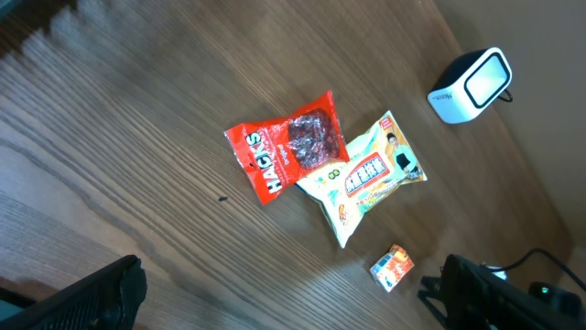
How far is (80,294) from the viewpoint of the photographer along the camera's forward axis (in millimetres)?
69

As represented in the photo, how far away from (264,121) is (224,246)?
0.183 m

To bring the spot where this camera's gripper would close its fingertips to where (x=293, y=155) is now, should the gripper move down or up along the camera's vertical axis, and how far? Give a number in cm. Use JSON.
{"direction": "up", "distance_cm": 4.8}

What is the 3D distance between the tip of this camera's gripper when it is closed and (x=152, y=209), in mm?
330

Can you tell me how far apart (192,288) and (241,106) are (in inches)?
10.12

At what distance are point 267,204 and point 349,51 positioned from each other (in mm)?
278

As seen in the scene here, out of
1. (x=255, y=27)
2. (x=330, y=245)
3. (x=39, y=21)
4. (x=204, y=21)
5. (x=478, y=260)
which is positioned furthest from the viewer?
(x=478, y=260)

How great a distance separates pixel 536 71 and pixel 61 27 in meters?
0.756

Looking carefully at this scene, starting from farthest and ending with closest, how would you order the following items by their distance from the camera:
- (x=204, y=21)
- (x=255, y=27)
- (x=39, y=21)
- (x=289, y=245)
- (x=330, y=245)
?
(x=330, y=245)
(x=289, y=245)
(x=255, y=27)
(x=204, y=21)
(x=39, y=21)

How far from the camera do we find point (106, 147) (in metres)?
0.345

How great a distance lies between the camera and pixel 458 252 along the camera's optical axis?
654 mm

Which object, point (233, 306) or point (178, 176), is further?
point (233, 306)

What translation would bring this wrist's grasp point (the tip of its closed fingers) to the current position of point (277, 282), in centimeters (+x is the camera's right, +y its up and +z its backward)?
(-2.4, -14.8, -36.5)

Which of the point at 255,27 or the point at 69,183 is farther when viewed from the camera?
the point at 255,27

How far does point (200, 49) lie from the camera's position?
38.1 cm

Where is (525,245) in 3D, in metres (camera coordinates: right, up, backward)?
(0.611, -0.210, -0.777)

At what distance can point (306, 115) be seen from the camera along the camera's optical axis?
41.9 cm

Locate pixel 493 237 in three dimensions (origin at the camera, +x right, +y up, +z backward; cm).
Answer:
(47.9, -17.3, -70.8)

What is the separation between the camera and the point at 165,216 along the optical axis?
0.380 meters

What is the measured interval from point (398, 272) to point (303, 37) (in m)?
0.446

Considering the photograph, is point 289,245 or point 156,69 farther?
point 289,245

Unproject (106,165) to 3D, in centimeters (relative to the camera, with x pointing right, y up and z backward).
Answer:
(-22.0, 0.0, -34.7)

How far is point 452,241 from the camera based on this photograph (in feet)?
2.103

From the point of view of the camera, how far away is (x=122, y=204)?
357 millimetres

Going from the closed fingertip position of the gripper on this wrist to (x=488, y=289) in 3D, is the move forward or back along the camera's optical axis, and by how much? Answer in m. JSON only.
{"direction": "back", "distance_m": 0.023}

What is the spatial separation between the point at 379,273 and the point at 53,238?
0.486 m

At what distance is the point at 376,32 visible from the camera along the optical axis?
1.649ft
